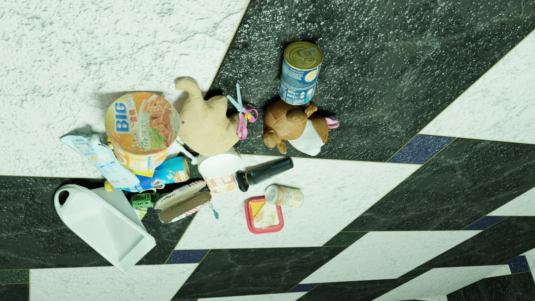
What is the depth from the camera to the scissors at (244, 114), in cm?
99.2
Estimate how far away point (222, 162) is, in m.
1.110
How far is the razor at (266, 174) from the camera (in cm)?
127.1
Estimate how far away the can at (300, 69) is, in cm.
91.8
